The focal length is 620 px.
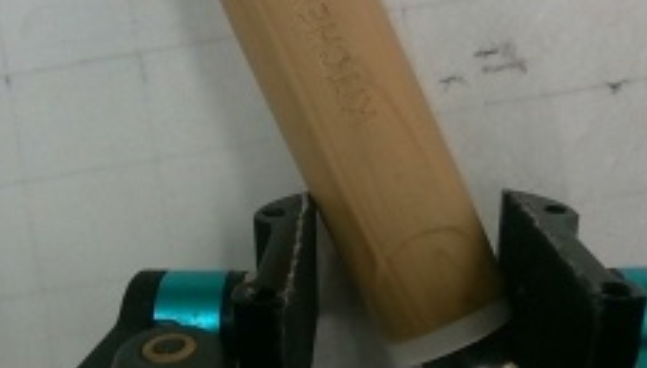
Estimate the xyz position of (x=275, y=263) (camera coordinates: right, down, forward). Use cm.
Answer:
(-0.6, 1.0, 7.3)

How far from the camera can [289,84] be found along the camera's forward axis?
95 millimetres

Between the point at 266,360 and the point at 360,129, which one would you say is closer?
the point at 266,360

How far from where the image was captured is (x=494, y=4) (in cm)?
11.2

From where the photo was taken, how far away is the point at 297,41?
0.310 feet

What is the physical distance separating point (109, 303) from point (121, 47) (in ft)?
0.151

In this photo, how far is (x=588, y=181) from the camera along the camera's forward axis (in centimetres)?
10.9

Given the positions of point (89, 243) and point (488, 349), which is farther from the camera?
point (89, 243)

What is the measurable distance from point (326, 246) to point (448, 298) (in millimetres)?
28

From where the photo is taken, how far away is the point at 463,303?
0.293ft

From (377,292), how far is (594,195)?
4.6 centimetres

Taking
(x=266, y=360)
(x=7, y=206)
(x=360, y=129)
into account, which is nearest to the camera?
(x=266, y=360)

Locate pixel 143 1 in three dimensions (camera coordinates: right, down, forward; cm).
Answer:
(-3.2, -3.3, 11.4)

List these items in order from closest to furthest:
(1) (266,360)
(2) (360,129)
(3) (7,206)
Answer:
(1) (266,360), (2) (360,129), (3) (7,206)

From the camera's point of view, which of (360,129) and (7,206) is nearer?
(360,129)

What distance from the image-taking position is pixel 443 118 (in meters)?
0.111

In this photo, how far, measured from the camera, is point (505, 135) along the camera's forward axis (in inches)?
4.35

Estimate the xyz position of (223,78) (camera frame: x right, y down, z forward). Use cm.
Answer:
(-1.8, -1.9, 11.3)

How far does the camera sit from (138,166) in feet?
0.368

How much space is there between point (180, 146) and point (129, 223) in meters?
0.017

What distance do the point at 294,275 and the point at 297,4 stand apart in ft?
0.142

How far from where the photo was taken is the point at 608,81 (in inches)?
4.35

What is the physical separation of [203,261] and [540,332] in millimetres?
60
